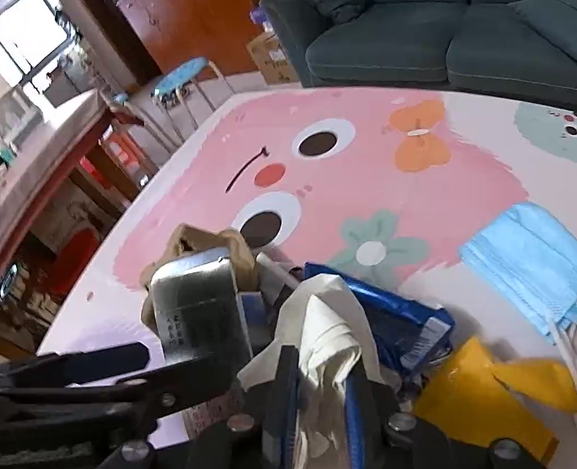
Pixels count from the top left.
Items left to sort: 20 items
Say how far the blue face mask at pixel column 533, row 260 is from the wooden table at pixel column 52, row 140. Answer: Best guess: 1.169 m.
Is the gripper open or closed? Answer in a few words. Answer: It looks closed
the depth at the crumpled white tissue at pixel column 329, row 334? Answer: Its depth is about 0.110 m.
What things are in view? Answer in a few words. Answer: Face mask, crumpled wrappers, patterned mat, sofa
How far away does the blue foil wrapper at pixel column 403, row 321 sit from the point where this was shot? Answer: Approximately 0.166 m.
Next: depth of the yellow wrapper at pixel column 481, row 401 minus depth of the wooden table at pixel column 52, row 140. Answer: -0.746 m, approximately.
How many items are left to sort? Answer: There are 20 items left to sort.
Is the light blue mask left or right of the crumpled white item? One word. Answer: Right
